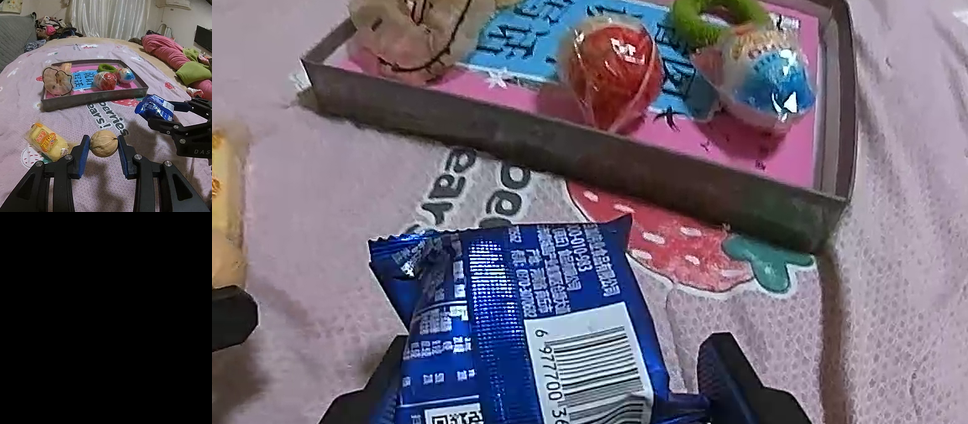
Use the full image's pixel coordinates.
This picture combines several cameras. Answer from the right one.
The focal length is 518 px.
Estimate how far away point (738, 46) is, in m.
0.237
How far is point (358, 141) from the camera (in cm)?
26.6
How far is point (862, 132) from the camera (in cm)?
26.0
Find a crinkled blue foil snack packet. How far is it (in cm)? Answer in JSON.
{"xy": [521, 361], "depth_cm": 9.8}
